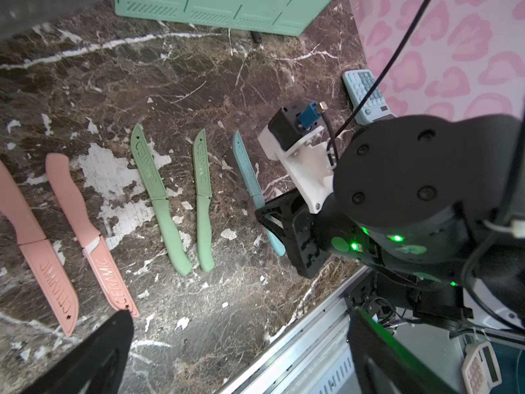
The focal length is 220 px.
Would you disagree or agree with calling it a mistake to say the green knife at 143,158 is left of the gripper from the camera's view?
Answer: Disagree
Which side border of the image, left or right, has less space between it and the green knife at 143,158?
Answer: Left
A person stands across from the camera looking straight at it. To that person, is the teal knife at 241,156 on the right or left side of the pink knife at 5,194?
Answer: Left
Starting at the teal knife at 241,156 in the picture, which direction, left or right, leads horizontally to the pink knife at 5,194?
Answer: Left
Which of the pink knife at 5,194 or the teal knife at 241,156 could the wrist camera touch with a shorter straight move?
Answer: The pink knife
